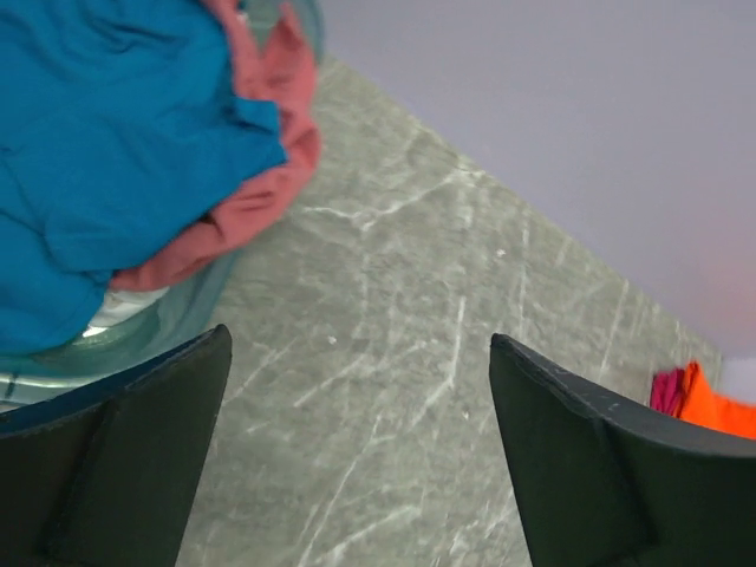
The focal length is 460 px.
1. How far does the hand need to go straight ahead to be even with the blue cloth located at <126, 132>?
143 mm.
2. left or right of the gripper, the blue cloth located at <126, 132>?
It's left for the blue cloth located at <126, 132>.
